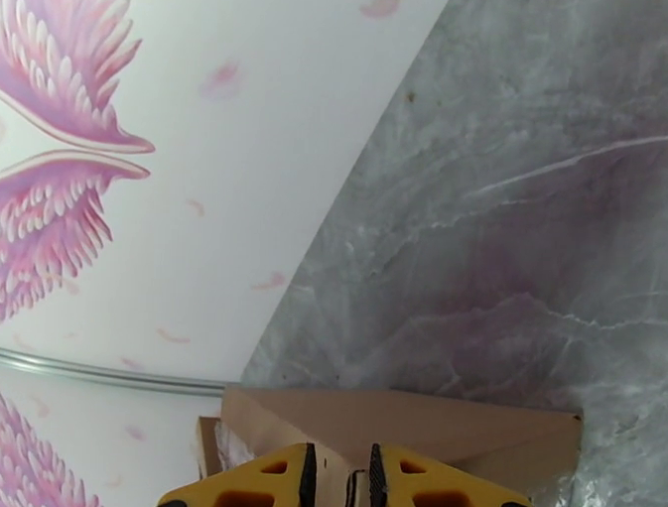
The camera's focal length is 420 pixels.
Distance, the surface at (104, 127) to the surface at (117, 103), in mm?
40 mm
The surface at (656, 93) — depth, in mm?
182 mm
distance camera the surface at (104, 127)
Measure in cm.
45.1 cm
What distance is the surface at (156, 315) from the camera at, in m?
0.739 m
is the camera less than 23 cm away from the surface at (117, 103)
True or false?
false
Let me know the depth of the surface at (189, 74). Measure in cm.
42.8 cm
